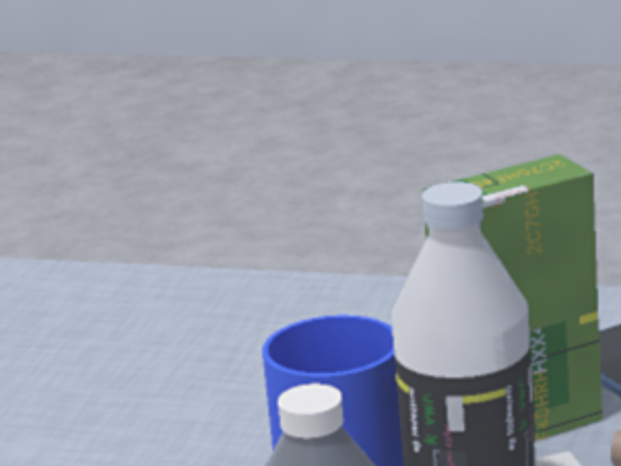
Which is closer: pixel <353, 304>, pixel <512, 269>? pixel <512, 269>
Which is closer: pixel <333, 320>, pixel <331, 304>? pixel <333, 320>
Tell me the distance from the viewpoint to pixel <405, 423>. 1.17 meters
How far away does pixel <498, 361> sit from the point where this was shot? 1.14 meters
